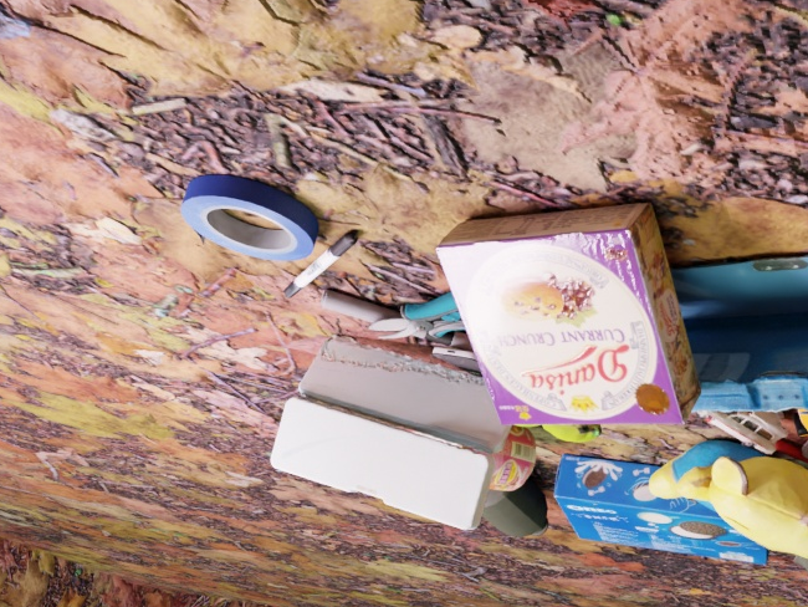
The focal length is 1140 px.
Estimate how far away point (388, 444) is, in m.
0.953
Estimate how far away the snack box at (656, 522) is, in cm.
131.6
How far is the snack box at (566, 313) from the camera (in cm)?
75.9
